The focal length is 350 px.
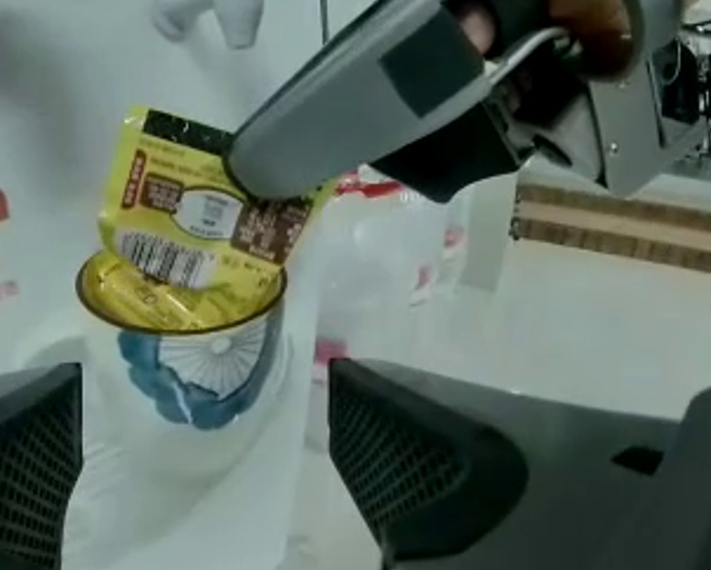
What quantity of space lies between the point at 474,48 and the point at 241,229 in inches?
3.90

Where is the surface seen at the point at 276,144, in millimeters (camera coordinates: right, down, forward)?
(-23, -44, 105)

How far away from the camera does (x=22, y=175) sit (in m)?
0.10

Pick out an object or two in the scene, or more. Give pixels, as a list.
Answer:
- yellow sachet [196,215]
- white paper cup [187,361]

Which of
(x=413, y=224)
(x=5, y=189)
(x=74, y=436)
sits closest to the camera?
(x=74, y=436)

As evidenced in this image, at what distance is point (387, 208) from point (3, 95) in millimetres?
662

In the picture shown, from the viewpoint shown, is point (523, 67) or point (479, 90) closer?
point (479, 90)

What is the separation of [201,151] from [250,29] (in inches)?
2.93

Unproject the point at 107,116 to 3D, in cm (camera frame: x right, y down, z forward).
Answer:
(-10.8, -7.4, 11.9)

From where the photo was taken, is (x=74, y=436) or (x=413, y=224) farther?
(x=413, y=224)

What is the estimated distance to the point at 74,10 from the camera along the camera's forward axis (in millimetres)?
86

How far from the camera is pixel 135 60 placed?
4.75 inches

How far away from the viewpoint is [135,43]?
117 mm

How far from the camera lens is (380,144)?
110mm

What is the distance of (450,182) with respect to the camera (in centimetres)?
16.0

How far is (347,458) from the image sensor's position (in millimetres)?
78

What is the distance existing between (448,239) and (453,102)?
3.212 feet

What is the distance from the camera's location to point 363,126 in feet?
0.35
